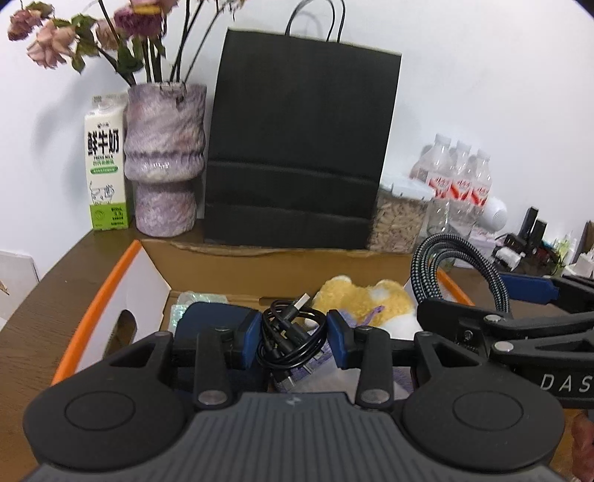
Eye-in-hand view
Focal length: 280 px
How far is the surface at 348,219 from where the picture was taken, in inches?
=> About 16.5 inches from the camera.
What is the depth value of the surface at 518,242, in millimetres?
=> I'd say 551 millimetres.
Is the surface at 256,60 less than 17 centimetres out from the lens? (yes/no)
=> No.
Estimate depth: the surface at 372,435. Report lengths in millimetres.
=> Estimated at 45 millimetres.
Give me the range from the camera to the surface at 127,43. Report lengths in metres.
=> 0.272 metres, roughly.
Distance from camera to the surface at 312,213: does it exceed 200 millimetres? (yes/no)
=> Yes.
